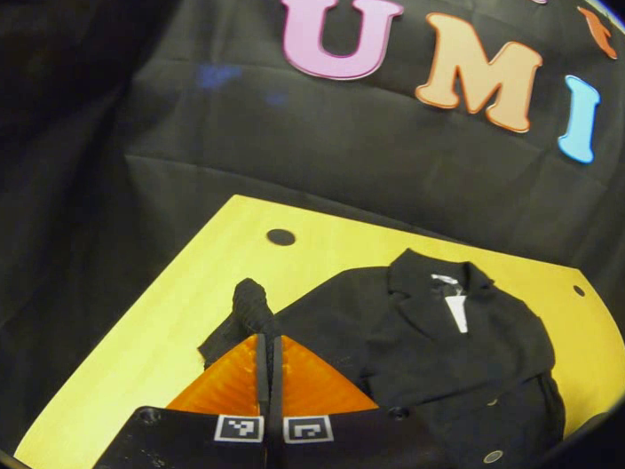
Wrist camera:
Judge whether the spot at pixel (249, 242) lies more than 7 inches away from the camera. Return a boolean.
True
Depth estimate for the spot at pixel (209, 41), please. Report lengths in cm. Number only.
55.9
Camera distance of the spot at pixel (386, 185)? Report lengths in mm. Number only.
707
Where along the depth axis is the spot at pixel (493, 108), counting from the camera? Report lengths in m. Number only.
0.539
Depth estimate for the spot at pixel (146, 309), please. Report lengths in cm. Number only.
27.6
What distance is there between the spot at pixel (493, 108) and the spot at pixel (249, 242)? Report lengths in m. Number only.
0.688
